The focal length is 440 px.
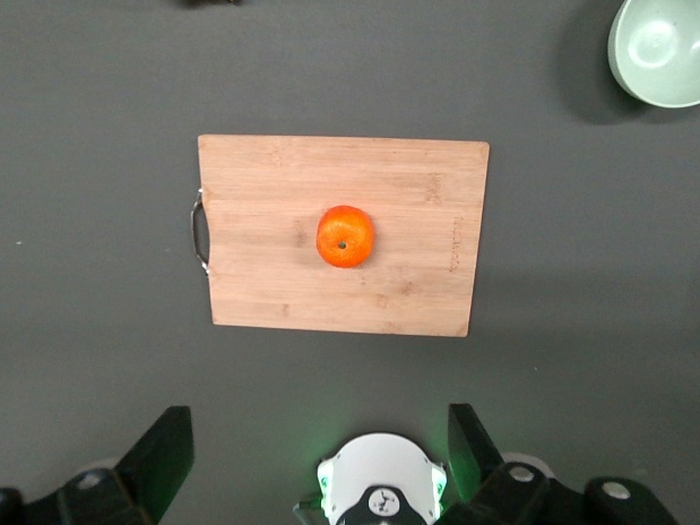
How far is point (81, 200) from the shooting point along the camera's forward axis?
54.5 centimetres

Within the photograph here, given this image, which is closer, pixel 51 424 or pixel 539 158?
pixel 539 158

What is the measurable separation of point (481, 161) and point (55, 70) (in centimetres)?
49.7

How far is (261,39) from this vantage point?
480 millimetres

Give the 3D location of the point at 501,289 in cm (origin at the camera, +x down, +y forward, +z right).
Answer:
(3.3, 54.7, 18.9)

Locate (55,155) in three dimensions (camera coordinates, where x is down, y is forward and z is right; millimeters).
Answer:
(-130, 530, -358)

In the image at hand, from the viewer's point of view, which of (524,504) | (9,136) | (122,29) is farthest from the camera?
(9,136)

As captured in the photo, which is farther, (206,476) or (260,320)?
(206,476)

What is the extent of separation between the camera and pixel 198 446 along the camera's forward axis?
2.115ft

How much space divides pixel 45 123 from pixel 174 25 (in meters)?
0.199

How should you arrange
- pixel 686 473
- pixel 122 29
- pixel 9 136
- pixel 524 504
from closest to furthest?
pixel 524 504 → pixel 122 29 → pixel 9 136 → pixel 686 473

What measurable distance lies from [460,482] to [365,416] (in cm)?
50.2

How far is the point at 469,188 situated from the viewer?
0.501m

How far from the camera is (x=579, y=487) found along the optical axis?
0.627 m

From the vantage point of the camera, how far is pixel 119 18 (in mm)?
482

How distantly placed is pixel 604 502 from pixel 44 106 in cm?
63.6

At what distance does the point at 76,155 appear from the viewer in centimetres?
52.8

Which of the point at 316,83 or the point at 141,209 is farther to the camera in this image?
the point at 141,209

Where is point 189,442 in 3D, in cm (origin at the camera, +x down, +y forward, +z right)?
(6.2, 14.8, -5.5)

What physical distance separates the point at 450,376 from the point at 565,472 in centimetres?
23.3

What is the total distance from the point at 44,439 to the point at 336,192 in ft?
1.927

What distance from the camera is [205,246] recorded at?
551 millimetres

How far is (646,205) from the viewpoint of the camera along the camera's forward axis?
0.508 meters
